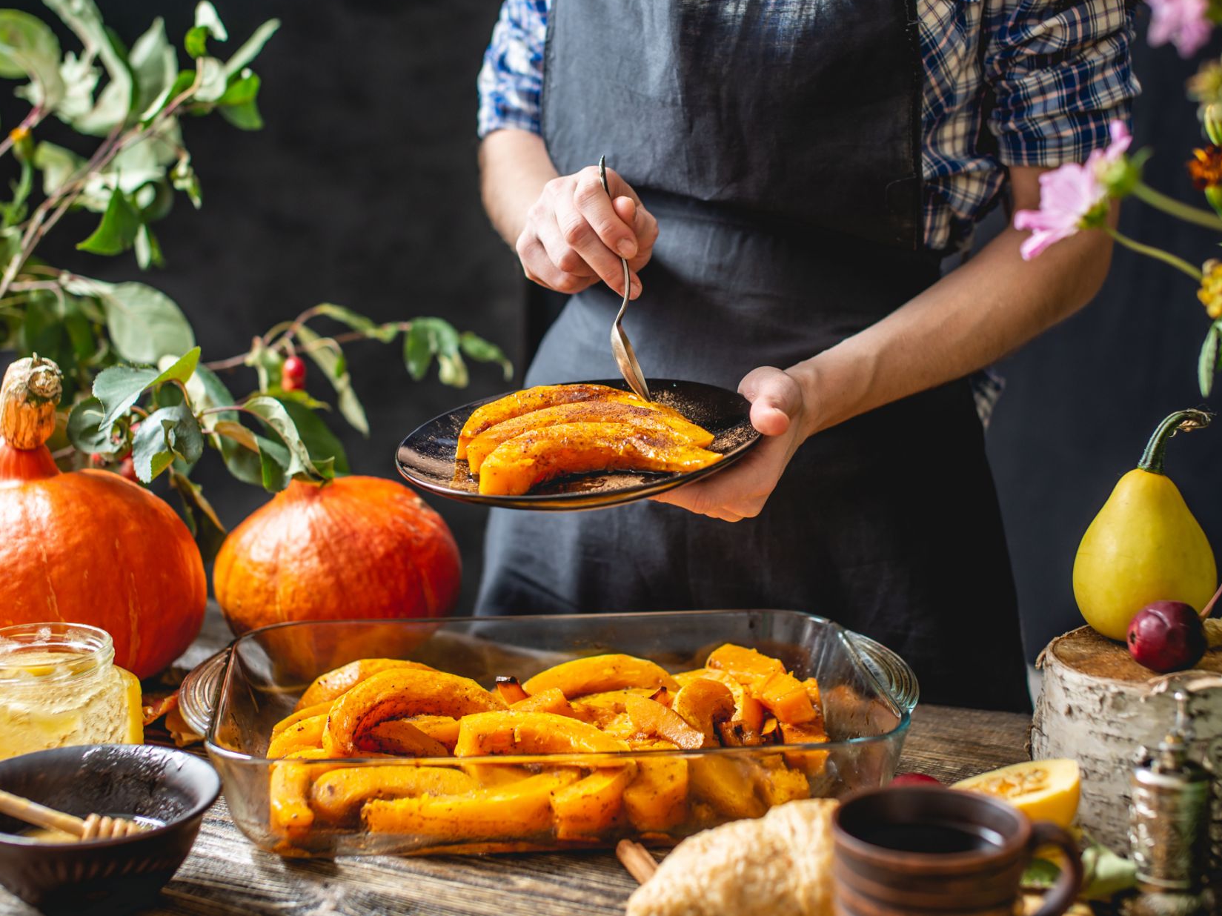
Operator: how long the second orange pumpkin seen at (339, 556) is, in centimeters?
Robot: 16 cm
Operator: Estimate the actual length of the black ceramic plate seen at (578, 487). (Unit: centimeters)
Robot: 21 cm
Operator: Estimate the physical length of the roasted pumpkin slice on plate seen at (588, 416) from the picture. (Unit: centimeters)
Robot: 15 cm
